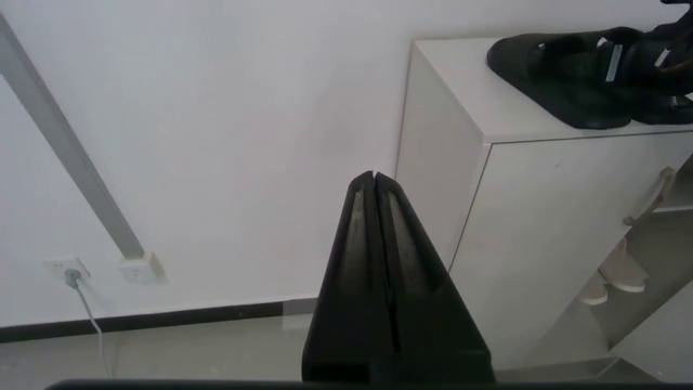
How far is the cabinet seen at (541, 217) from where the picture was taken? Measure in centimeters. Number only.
39.1
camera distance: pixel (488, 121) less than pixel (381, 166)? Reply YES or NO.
YES
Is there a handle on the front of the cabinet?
Yes, there is.
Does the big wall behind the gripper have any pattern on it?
No, it is plain white, apart from a grey strip running down it on the left.
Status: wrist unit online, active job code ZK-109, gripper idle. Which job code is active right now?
ZK-109
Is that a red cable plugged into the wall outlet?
No, the cable is white.
